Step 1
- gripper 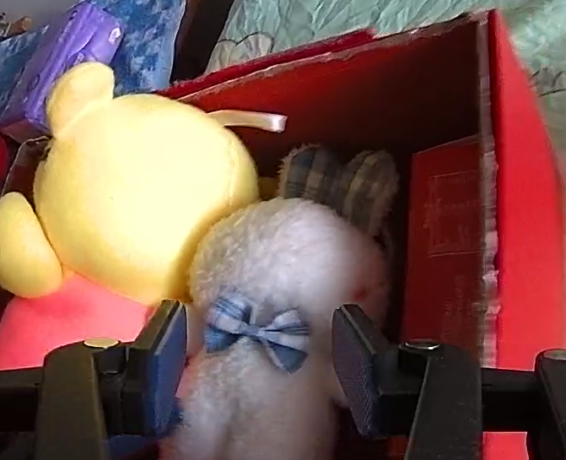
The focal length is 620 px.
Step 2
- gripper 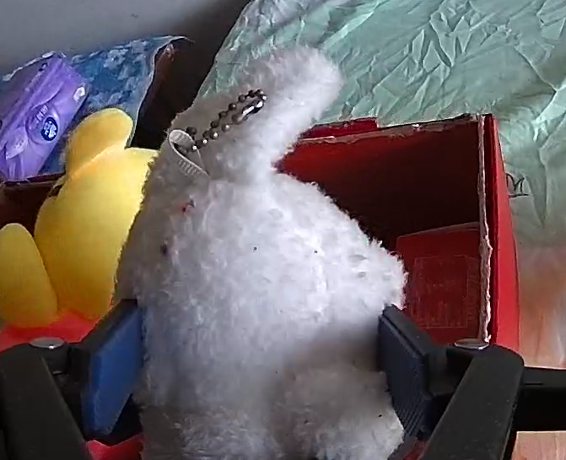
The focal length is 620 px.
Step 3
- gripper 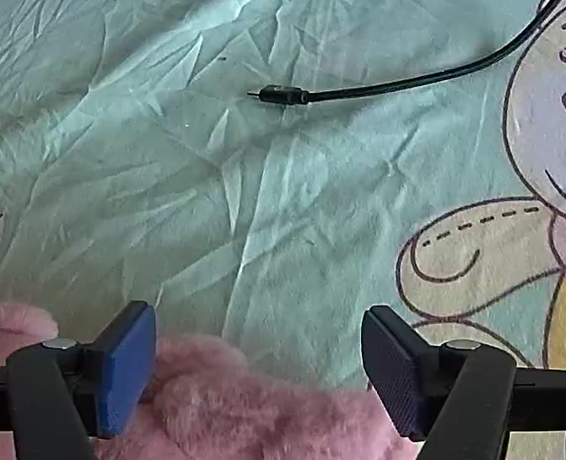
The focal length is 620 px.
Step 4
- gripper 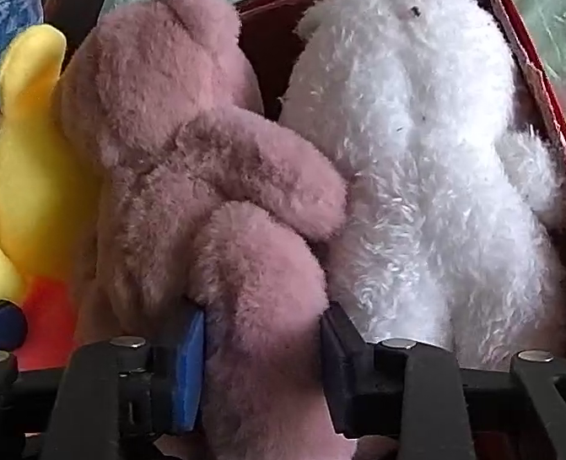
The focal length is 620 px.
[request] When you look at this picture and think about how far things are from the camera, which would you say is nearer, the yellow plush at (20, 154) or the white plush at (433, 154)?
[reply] The white plush sits closer.
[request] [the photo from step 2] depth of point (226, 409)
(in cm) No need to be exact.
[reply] It's 12 centimetres away.
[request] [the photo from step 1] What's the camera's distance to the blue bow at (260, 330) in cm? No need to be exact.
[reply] Its depth is about 22 centimetres.
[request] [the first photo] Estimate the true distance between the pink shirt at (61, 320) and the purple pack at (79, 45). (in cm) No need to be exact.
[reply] Looks like 45 centimetres.
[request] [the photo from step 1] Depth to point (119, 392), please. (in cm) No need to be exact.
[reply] Its depth is about 9 centimetres.
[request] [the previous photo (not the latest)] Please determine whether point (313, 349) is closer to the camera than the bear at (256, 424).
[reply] No.
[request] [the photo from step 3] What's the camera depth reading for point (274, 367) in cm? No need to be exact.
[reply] Looks like 21 centimetres.
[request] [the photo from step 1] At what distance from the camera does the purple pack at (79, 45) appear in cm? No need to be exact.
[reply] About 61 centimetres.
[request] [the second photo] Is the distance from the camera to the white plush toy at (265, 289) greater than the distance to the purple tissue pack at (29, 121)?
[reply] No.
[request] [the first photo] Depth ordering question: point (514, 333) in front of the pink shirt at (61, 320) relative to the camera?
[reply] Yes.
